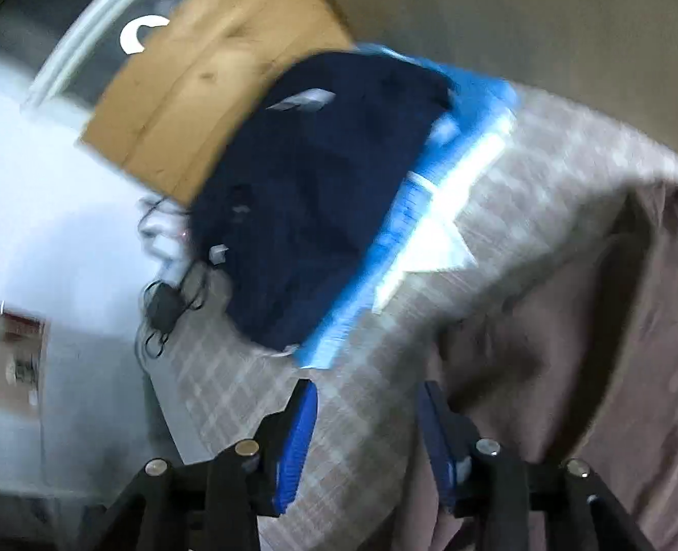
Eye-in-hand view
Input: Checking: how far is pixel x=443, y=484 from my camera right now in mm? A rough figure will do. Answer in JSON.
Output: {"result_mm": 65}
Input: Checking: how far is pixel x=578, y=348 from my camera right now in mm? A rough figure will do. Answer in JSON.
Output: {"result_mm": 152}
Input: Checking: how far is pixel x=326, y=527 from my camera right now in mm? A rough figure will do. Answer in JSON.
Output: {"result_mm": 212}
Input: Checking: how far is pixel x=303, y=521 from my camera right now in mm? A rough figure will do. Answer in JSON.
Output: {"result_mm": 226}
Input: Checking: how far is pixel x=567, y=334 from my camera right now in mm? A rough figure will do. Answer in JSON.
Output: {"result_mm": 157}
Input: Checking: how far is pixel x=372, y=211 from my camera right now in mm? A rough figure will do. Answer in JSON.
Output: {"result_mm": 228}
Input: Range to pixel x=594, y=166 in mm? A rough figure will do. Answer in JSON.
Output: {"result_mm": 194}
